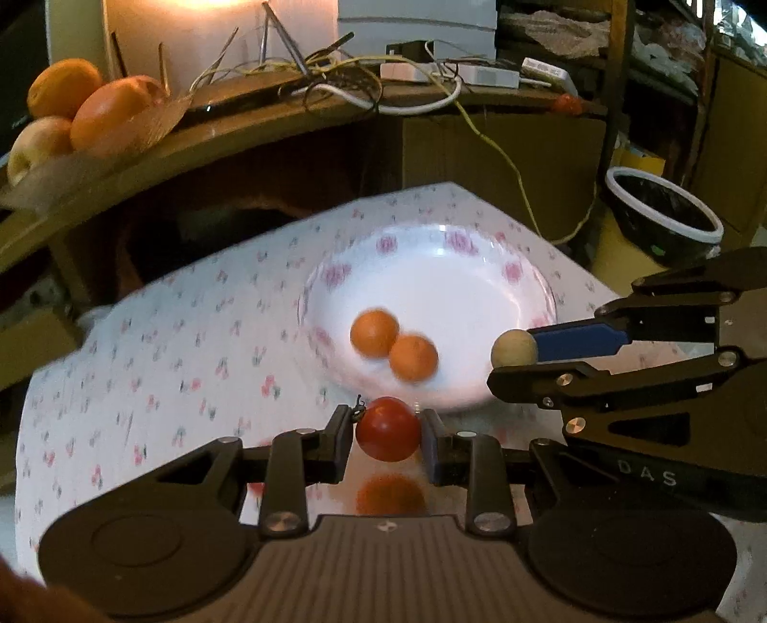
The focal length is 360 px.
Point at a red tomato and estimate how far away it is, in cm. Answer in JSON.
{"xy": [387, 429], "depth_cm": 14.2}
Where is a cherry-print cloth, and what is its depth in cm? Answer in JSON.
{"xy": [206, 355], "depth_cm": 25.3}
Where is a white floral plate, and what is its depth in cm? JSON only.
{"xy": [451, 284], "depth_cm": 28.2}
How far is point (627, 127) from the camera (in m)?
0.707
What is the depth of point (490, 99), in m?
0.382
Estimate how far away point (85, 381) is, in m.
0.233
